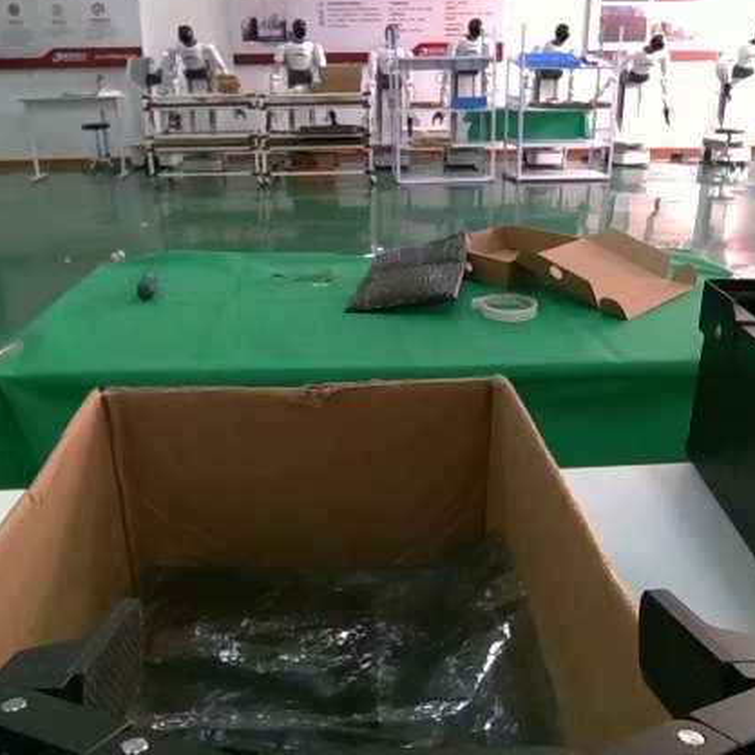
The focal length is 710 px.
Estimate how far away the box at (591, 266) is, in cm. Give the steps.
Real size ≈ 40.7 cm
Endpoints: (469, 235), (686, 291)
Apparent size = √((686 - 469)² + (291 - 235)²) = 224 px
Depth = focal length · real size / apparent size = 710 · 40.7 / 224 = 129.0 cm
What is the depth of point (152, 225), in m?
5.463
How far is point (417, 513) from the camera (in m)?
0.447
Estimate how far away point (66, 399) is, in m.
0.890
